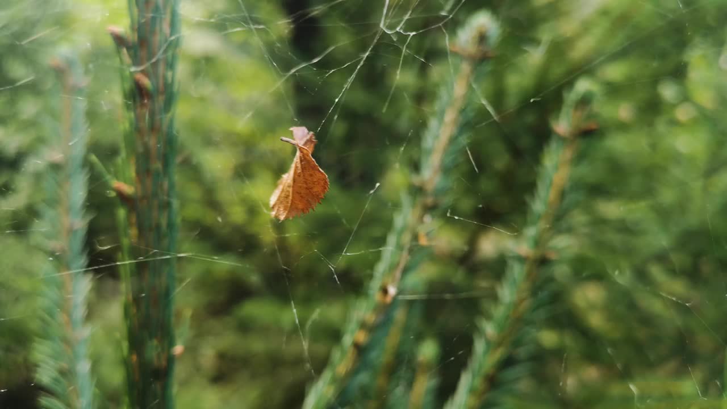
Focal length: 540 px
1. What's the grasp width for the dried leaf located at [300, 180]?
0.7 inches
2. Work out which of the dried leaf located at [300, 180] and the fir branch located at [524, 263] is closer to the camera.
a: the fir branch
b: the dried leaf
b
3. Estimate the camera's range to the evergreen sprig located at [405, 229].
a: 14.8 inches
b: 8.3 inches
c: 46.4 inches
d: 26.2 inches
b
